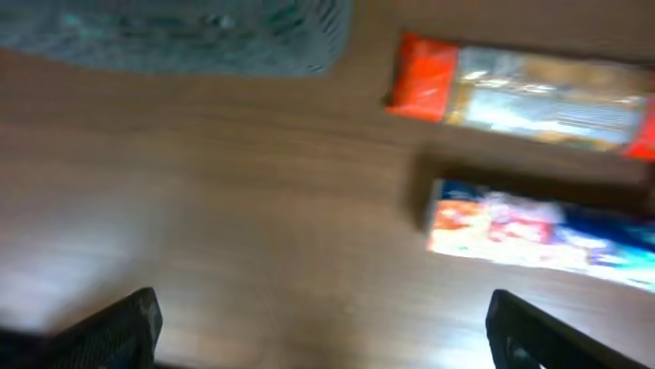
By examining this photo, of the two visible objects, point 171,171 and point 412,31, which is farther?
point 171,171

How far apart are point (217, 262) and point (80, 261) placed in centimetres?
20.7

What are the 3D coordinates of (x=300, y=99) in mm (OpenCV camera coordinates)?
(-29, -103, 406)

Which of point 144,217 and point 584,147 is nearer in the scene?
point 584,147

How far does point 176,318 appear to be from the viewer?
44.4 centimetres

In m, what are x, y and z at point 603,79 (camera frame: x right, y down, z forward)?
(0.279, -0.104, 0.329)

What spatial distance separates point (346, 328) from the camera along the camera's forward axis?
1.345ft

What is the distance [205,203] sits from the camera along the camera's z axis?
43.1 centimetres

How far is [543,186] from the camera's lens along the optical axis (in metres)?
0.37

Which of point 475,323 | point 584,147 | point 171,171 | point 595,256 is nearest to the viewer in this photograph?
point 595,256

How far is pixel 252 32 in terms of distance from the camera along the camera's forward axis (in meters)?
0.22

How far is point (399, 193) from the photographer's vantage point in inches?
15.48

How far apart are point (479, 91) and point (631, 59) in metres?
0.17

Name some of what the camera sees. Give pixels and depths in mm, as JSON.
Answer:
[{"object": "orange-ended packet", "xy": [522, 97], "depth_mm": 337}]

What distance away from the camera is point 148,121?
0.44 meters

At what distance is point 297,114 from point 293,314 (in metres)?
0.25

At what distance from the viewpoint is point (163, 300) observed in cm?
44.6

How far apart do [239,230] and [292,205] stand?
0.08m
